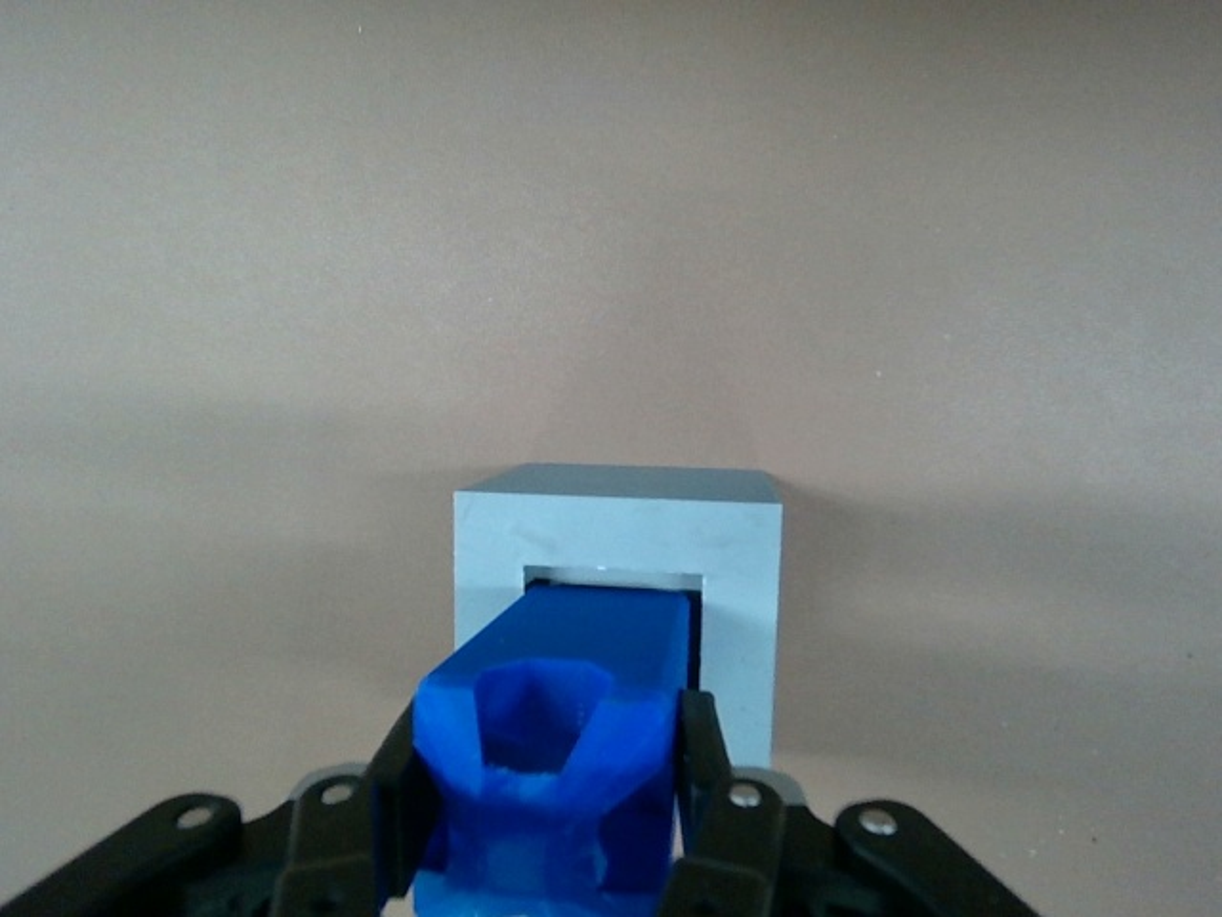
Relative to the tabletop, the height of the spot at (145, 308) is 0.0 centimetres.
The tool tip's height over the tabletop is 12.8 centimetres.
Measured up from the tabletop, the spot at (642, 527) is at 7.9 centimetres.
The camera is 27.4 centimetres above the tabletop.
